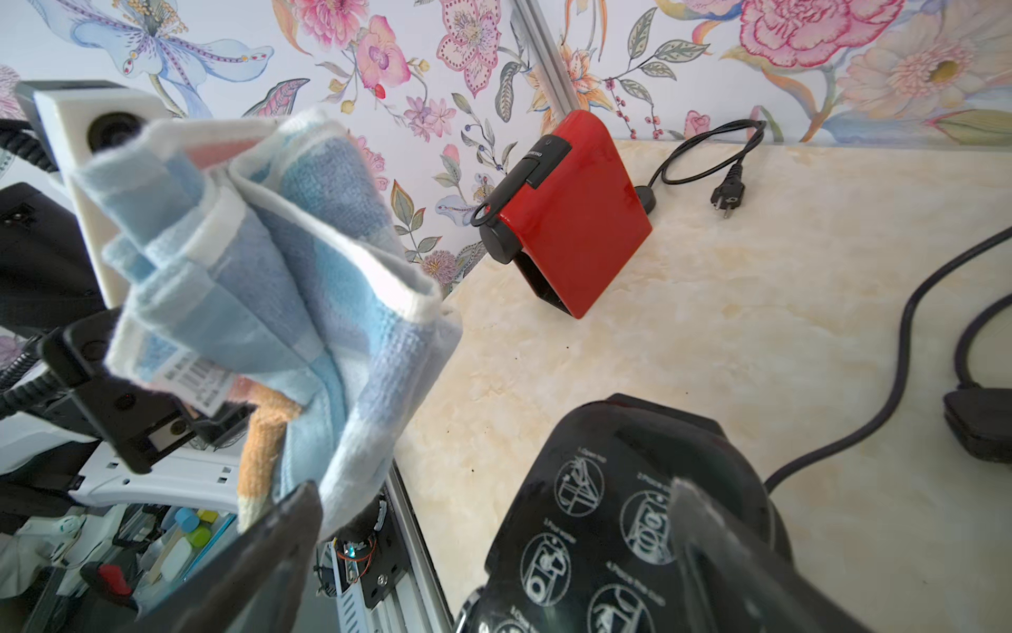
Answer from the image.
What's the actual width across the red coffee machine in centimetres? Roughly is fine. Just the number. -> 21
Along the viewing direction, how far away is the red coffee machine in centimetres? Roughly is fine. Just the number. -> 47
